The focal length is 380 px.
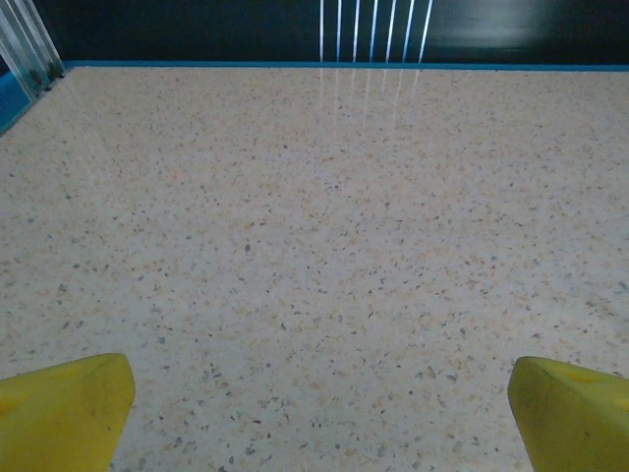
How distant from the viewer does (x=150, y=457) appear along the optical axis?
15.3cm

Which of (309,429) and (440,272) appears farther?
(440,272)

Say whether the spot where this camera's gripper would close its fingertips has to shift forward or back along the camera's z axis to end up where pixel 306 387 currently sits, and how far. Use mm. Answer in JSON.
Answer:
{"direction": "forward", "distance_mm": 79}

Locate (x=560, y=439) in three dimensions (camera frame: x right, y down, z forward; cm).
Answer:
(4.9, 4.1, 7.6)

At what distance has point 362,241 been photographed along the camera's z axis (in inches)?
9.13

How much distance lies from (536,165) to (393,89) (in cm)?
14.9

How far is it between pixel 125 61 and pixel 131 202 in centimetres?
24.7

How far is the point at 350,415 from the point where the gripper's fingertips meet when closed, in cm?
8.4

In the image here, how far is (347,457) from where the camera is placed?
0.153 meters

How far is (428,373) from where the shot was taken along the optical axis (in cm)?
17.7

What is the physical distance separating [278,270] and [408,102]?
21.8 cm

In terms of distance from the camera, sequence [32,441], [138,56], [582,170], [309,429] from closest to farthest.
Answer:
[32,441] < [309,429] < [582,170] < [138,56]

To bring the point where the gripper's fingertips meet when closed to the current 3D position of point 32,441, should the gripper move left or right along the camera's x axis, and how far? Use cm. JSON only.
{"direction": "left", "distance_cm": 4.8}

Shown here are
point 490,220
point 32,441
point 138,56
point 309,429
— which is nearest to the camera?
point 32,441

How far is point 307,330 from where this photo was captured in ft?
0.628

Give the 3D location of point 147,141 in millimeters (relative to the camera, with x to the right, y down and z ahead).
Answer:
(-135, -76, 308)

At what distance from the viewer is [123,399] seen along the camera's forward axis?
9.0 centimetres

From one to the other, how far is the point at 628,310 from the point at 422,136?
0.180 metres

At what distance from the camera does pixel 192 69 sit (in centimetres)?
39.9

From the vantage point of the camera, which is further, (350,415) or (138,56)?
(138,56)

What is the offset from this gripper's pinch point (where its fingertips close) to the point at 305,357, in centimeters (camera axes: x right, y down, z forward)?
(-0.6, 2.4, 8.9)

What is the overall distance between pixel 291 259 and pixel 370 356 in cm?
7.2

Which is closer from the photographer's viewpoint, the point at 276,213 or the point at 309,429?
the point at 309,429

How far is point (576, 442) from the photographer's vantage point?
71 mm

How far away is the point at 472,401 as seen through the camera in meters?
0.167

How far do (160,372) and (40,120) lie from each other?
0.923 feet

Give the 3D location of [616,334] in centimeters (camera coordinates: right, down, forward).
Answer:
(15.1, 5.0, 18.9)
